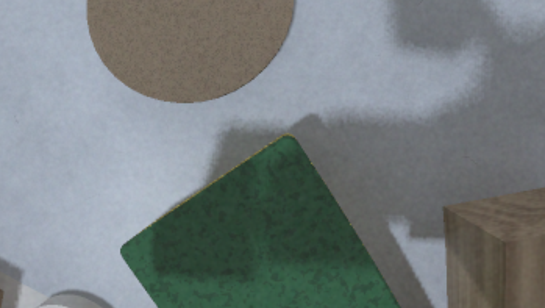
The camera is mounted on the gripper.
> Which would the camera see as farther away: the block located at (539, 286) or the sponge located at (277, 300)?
The more distant is the sponge.
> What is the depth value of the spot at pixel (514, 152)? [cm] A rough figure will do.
About 17 cm from the camera.
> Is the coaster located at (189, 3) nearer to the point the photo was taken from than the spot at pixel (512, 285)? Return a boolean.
False
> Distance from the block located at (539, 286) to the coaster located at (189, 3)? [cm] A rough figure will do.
About 16 cm apart.
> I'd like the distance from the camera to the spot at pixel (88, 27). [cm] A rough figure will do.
Depth: 17 cm.
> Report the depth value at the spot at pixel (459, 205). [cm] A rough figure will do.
Approximately 17 cm.
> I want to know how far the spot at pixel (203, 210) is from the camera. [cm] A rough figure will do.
Maybe 14 cm.
